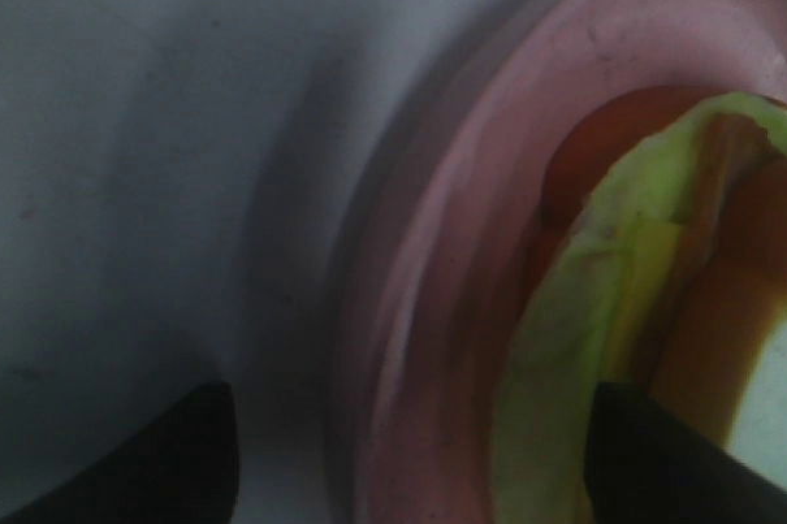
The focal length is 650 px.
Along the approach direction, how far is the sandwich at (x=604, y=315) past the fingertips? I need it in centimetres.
Roughly 2.7 cm
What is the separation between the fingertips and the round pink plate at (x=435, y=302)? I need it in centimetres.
Roughly 3.3 cm
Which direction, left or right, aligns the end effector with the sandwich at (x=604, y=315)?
Right
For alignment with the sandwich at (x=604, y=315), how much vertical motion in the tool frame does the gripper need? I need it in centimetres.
1.1 cm up
